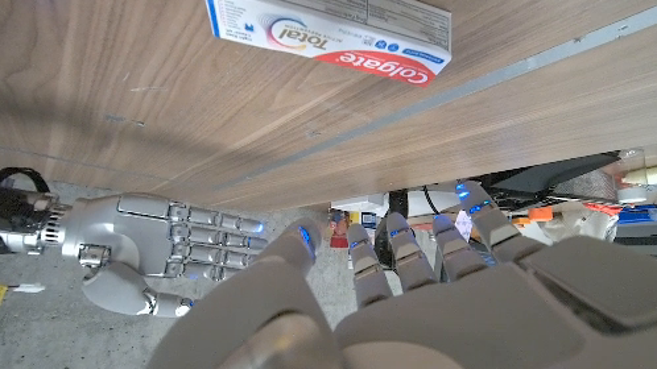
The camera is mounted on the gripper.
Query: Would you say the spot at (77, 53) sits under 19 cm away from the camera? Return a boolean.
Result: false
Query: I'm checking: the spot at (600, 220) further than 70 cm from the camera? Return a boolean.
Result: true
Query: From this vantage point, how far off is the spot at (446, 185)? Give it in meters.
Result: 0.717
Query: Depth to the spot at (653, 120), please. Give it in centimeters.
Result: 28.8
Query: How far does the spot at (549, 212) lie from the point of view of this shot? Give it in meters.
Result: 0.804
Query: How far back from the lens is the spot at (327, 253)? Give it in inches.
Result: 51.1
